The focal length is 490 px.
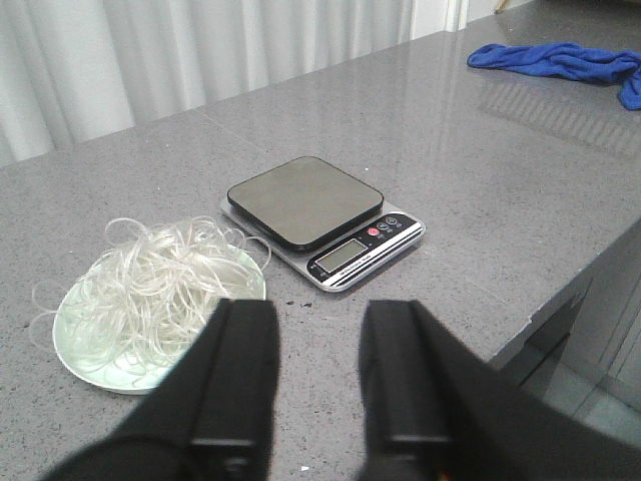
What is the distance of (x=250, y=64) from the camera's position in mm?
891

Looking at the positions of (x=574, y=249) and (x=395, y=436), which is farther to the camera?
(x=574, y=249)

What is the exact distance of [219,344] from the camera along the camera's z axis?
0.094 metres

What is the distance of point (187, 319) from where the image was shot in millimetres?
399

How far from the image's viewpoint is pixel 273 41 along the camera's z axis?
2.997ft

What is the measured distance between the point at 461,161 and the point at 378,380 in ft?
2.053

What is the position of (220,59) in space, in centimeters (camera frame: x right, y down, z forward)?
(-17.5, -27.5, 85.6)

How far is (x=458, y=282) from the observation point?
48.8cm

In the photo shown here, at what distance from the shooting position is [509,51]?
978mm

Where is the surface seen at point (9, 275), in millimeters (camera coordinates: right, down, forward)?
(-321, 58, 510)

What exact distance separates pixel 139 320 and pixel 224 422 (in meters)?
0.347

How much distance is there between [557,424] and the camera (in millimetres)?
70

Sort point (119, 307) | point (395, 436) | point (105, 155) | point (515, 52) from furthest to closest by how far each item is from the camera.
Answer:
point (515, 52), point (105, 155), point (119, 307), point (395, 436)

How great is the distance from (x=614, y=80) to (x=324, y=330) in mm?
775

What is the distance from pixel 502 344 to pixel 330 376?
0.497 ft

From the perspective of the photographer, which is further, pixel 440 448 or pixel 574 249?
pixel 574 249

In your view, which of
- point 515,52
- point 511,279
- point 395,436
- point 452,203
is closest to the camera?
point 395,436

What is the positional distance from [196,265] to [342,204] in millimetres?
190

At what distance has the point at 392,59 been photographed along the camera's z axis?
1033 mm

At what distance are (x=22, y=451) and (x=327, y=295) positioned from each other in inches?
10.54

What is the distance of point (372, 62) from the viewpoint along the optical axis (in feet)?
3.343

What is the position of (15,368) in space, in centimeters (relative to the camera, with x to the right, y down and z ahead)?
(-25.7, 12.6, 41.5)

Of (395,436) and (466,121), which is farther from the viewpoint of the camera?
(466,121)
